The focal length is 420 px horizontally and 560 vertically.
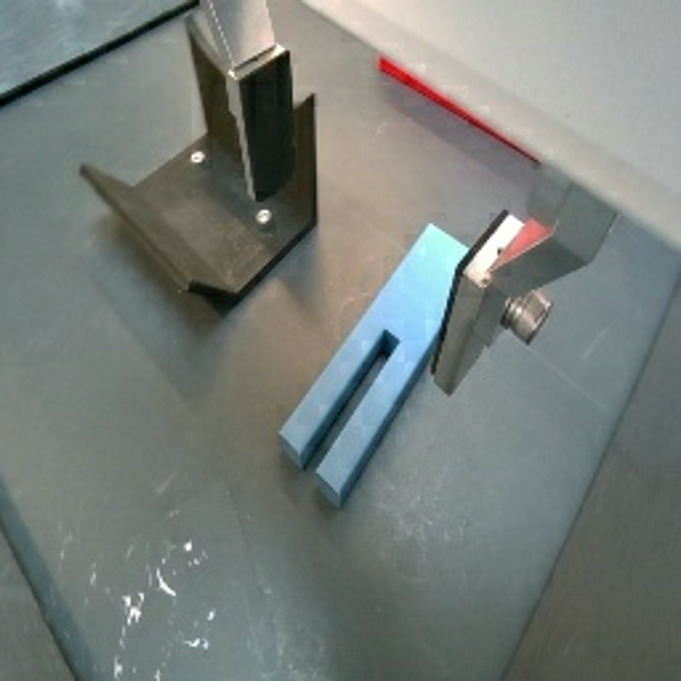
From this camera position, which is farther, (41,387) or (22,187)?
(22,187)

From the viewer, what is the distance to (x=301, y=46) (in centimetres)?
41.9

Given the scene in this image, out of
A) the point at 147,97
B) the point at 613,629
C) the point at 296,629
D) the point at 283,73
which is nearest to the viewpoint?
the point at 283,73

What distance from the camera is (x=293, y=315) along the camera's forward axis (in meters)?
0.27

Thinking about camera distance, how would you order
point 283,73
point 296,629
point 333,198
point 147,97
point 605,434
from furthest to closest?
point 147,97
point 333,198
point 605,434
point 296,629
point 283,73

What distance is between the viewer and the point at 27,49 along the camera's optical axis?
0.38m

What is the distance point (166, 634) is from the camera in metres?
0.18

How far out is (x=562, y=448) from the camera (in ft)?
0.73

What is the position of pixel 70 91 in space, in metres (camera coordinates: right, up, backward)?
(-0.243, 0.173, -0.382)

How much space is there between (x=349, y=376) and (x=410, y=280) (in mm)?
65

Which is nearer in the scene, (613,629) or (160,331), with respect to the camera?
(613,629)

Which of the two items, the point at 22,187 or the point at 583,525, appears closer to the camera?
the point at 583,525

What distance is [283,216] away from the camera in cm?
29.5

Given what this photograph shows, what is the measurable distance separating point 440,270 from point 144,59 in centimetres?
34.2

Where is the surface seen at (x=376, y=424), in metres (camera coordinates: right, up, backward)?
(0.022, -0.032, -0.213)

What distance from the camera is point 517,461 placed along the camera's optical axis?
0.22m

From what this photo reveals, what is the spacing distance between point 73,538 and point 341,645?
0.14 meters

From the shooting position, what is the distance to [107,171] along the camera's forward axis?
1.082 ft

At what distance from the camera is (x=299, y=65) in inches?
15.88

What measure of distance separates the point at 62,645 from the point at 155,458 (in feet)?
0.23

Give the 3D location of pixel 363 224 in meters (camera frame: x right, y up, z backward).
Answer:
(0.022, 0.063, -0.302)

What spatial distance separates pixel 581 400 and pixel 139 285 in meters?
0.28

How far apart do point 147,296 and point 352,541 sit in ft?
0.58
